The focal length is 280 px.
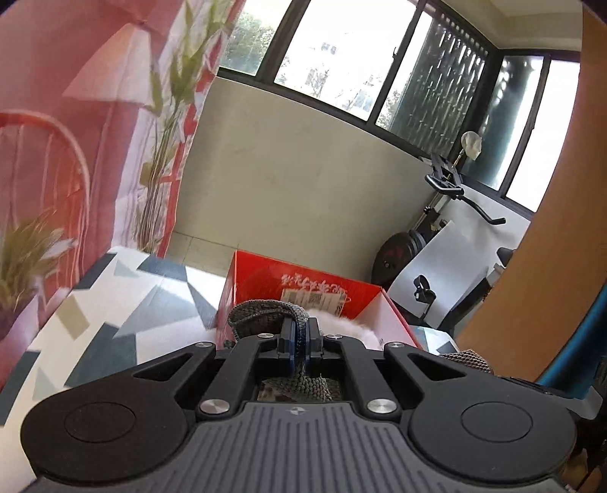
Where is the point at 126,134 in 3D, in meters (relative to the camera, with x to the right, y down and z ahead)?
(-0.304, -0.214, 0.400)

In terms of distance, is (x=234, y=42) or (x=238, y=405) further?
(x=234, y=42)

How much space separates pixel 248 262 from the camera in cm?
47.9

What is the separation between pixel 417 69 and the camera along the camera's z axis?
5.108ft

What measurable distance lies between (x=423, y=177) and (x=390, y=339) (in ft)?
5.35

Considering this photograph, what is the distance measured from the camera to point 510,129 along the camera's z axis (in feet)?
4.61

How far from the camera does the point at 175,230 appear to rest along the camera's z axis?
170.8 centimetres

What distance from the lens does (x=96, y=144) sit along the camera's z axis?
0.32 m

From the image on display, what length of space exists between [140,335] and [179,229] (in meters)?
1.46

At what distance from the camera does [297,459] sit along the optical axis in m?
0.04

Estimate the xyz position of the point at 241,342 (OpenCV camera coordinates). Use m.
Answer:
(-0.021, 0.032, 0.098)

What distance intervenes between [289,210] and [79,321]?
1513 millimetres

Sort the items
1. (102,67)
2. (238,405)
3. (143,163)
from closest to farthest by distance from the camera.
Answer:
1. (238,405)
2. (102,67)
3. (143,163)

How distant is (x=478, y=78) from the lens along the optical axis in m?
1.59

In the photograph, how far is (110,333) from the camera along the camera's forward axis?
1.154 feet

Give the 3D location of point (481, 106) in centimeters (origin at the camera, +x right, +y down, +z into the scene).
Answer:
(141.9, -115.4, 162.3)

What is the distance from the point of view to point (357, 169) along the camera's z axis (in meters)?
1.70

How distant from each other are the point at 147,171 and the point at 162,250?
35.4 centimetres

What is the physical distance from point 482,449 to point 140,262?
2.018ft

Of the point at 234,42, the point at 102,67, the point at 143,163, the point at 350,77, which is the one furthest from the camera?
the point at 350,77

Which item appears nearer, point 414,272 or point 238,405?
point 238,405

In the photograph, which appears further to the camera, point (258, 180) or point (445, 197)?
point (258, 180)

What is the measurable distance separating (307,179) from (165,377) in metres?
1.69
